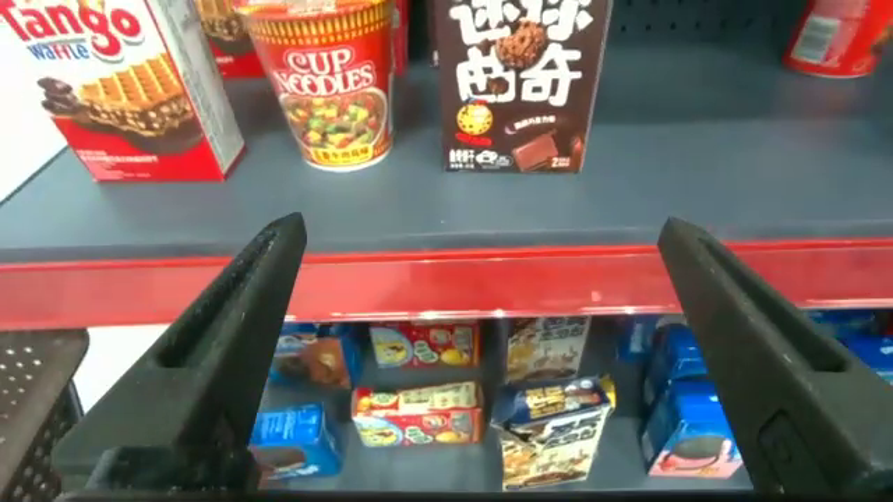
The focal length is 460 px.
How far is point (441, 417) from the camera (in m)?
0.536
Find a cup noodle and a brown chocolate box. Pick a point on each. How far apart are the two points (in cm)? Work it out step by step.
Cup noodle: at (331, 77), depth: about 25.2 cm
Brown chocolate box: at (519, 84), depth: about 25.1 cm
Offset across the image: about 10.5 cm
Depth offset = 25.2 - 25.1 = 0.1 cm
Straight-line distance = sqrt(offset across the image^2 + depth offset^2) = sqrt(10.5^2 + 0.1^2) = 10.5 cm
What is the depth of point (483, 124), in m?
0.269
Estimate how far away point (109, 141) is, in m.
0.277
